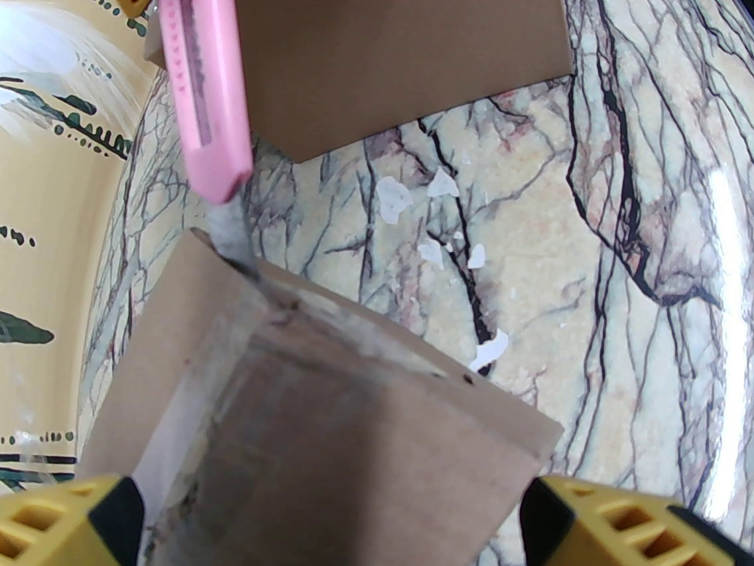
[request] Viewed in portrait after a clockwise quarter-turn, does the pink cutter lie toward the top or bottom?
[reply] top
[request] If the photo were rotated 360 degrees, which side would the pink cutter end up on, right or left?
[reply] left
